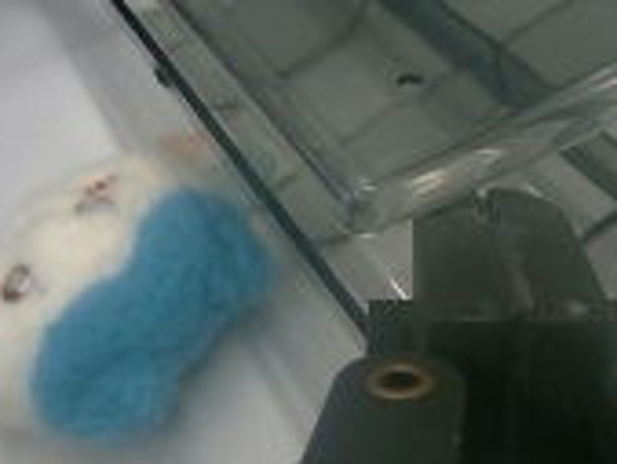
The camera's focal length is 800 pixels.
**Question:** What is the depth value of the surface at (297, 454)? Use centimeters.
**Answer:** 15.3 cm

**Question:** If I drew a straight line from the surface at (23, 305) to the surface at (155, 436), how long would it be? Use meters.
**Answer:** 0.037 m

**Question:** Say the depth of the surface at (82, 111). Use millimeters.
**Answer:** 239 mm

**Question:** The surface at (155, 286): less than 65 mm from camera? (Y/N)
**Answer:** N

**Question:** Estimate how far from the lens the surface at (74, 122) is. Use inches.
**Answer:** 9.3 in

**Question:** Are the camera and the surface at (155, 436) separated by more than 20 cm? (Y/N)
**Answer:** N

